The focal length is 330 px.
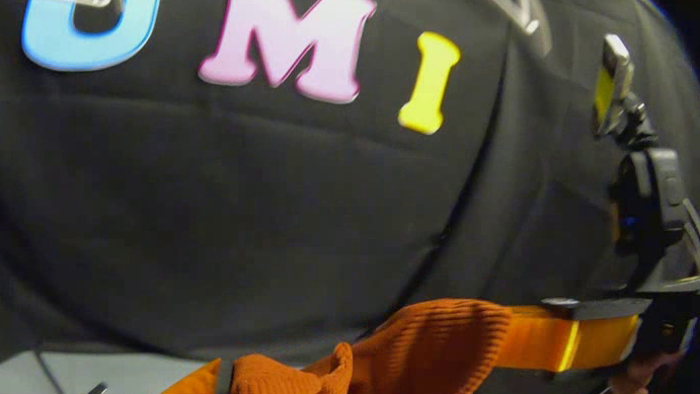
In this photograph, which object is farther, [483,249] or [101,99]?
[483,249]

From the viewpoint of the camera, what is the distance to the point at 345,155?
0.77 meters

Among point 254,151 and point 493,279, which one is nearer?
point 254,151

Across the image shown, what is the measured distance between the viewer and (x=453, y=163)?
3.235 feet

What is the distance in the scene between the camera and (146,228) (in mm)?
603

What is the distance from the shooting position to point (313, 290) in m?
0.90

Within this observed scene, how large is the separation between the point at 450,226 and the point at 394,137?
451 mm

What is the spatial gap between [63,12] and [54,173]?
15.49 inches

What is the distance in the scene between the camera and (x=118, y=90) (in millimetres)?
464

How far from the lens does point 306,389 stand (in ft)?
0.33

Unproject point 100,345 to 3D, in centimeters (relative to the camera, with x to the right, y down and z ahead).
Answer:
(-72.2, 53.8, 67.4)

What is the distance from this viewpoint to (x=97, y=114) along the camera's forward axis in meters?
0.46

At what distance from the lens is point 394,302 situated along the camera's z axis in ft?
3.78

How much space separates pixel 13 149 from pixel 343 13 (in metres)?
0.79

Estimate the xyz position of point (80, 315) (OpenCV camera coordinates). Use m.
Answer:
(-0.700, 0.377, 0.593)

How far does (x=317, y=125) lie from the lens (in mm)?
699

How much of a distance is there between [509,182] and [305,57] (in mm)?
808

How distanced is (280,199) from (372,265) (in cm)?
41.9

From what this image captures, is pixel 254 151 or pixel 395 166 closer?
pixel 254 151

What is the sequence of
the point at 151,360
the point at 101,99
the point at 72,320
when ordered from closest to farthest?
1. the point at 101,99
2. the point at 72,320
3. the point at 151,360

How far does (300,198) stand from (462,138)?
1.852 feet

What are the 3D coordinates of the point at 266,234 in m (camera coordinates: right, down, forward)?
(-0.196, 0.102, 0.746)

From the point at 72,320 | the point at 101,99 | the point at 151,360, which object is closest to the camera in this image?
the point at 101,99
